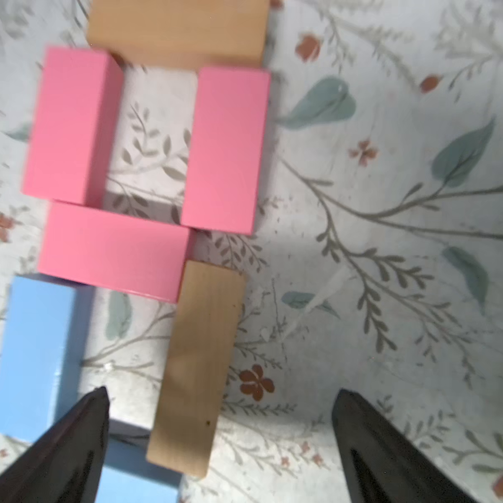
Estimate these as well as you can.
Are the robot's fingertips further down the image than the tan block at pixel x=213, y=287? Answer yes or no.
Yes.
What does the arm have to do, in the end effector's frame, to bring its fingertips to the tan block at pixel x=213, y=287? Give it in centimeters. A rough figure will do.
Move 1 cm left, 3 cm up and 3 cm forward.
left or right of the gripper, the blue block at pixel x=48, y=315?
Easy: left.
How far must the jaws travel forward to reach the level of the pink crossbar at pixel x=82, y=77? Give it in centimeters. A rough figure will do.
7 cm ahead.
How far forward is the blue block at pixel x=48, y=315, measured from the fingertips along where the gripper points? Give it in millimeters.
28 mm ahead.
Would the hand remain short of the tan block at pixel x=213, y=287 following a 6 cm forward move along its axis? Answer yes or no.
No
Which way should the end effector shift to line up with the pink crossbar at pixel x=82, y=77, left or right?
The answer is left.
